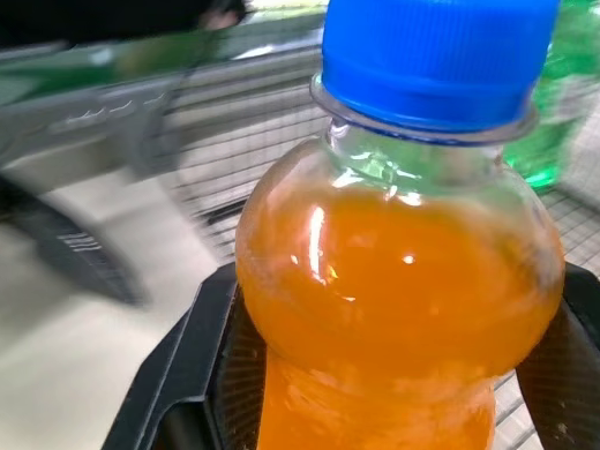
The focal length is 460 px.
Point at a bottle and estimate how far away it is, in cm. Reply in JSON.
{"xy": [400, 257], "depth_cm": 6.3}
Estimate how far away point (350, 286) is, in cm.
6.3
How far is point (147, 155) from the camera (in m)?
0.343
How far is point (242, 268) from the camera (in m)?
0.072
